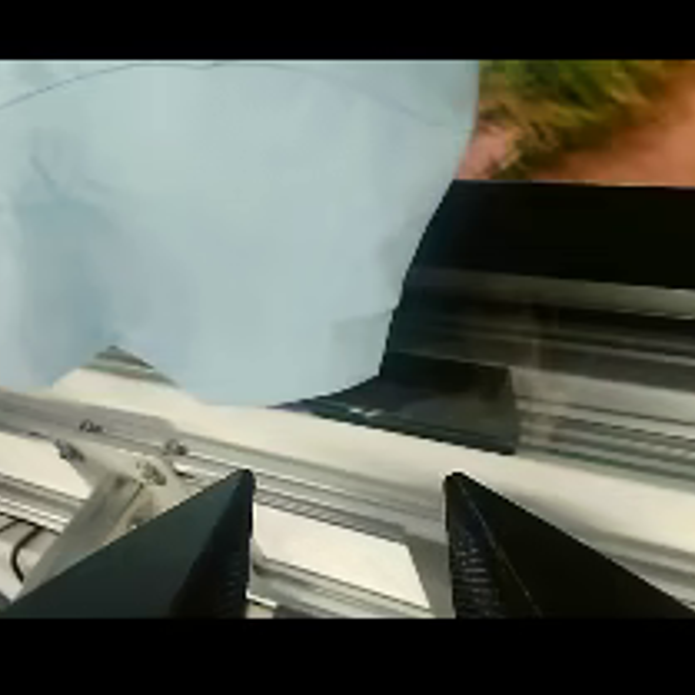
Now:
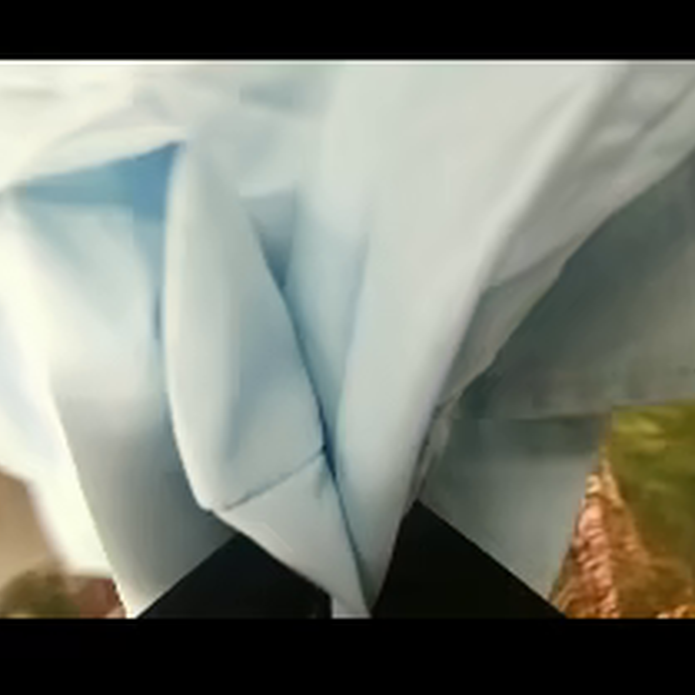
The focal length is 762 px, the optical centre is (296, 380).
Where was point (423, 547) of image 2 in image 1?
on the gripper
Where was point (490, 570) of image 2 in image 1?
on the gripper
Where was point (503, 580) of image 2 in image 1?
on the gripper
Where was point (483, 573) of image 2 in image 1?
on the gripper
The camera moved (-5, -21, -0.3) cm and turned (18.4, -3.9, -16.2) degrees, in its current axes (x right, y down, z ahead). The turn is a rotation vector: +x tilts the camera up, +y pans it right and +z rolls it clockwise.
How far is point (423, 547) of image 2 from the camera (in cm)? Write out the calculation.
Same point in image 1: it moves with the camera, so can't triangulate
Depth by eye ~ 12.1 cm
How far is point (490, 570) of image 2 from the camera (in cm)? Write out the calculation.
Same point in image 1: it moves with the camera, so can't triangulate
Depth by eye ~ 11.3 cm
